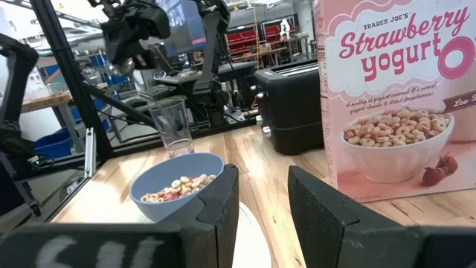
By how much, and which way, is the bowl at x=389, y=164 off to the side of the gripper (cm)? Tell me briefly. Just about 17 centimeters right.
Distance the end effector must still advance to draw even with the bowl at x=389, y=164 (cm)? Tell me briefly. About 18 centimeters, forward only.
fingers to the pink cereal box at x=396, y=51 how far
[cm] Answer in a sentence. The gap is 24 centimeters.
8 centimeters forward along the gripper axis — would that still leave it short of the small red fruit at x=435, y=174? (Y/N) Y
hmm, the small red fruit at x=435, y=174... left of my hand or right? Answer in a sentence. The answer is right.
